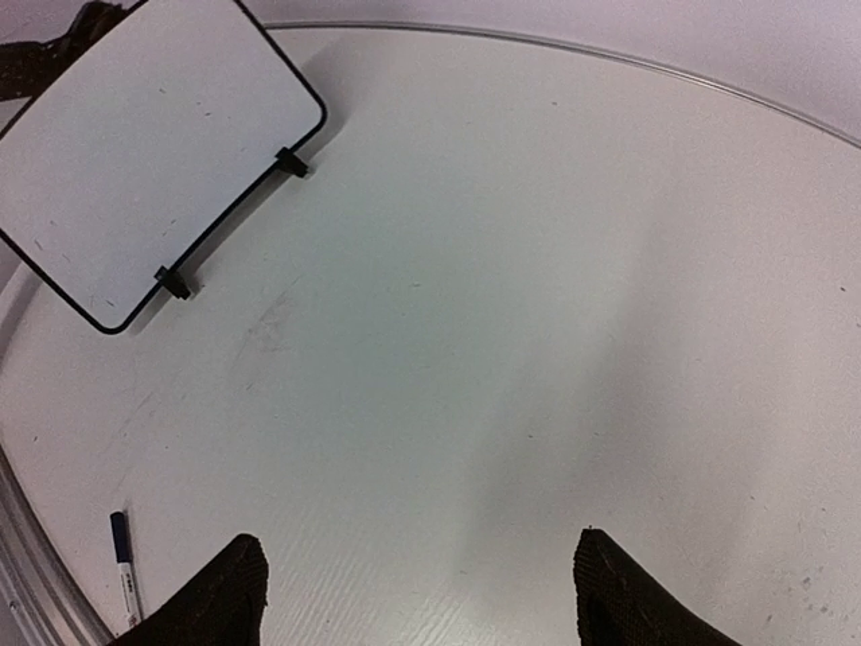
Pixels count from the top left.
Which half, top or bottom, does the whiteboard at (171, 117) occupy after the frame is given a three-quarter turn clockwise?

Bottom.

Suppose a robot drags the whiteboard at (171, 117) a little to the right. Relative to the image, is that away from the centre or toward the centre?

Toward the centre.

